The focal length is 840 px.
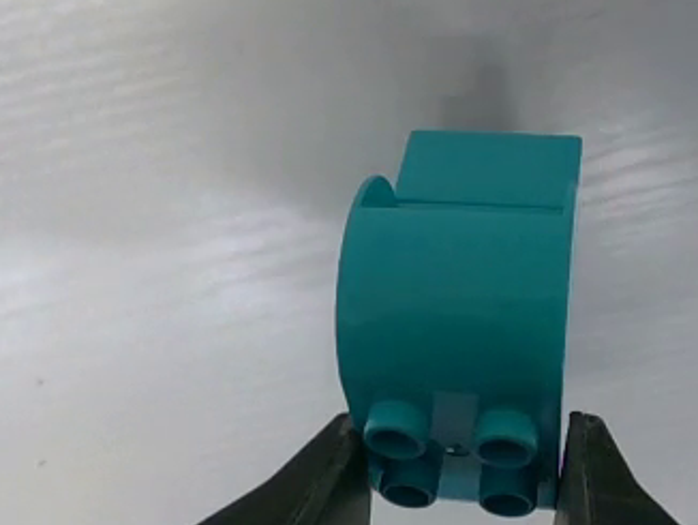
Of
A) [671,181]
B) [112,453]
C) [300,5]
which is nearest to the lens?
[300,5]

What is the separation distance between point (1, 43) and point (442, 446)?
0.356ft

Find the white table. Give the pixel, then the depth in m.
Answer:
(37, 142), 0.173 m

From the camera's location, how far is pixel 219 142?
0.175m

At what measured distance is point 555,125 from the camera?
0.176m

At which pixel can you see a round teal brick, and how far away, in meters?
(463, 303), 0.113 meters

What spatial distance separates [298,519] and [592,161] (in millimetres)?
113

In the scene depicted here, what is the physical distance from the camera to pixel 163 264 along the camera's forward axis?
0.187 m

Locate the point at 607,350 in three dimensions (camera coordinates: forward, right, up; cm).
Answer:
(20.5, 6.5, -2.2)

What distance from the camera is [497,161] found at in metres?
0.132

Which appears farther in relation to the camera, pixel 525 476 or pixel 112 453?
pixel 112 453

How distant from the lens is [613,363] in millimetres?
207

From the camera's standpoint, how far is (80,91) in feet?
0.553

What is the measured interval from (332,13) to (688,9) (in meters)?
0.071

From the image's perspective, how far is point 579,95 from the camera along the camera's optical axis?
0.569ft

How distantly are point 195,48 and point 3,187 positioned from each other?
0.048 meters

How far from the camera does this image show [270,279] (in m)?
0.190

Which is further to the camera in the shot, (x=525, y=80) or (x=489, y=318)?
(x=525, y=80)

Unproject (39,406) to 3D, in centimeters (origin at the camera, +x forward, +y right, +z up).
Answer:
(20.2, -7.1, -3.4)
